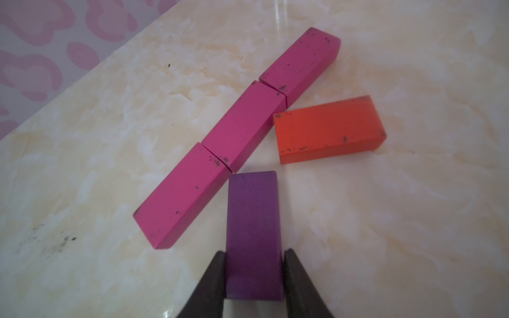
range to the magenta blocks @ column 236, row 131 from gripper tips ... 73 mm.
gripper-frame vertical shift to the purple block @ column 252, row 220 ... Up: 19 mm.
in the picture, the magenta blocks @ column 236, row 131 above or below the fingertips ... Above.
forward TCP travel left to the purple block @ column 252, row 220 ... 8 mm.
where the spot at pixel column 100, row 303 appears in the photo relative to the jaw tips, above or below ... Below.
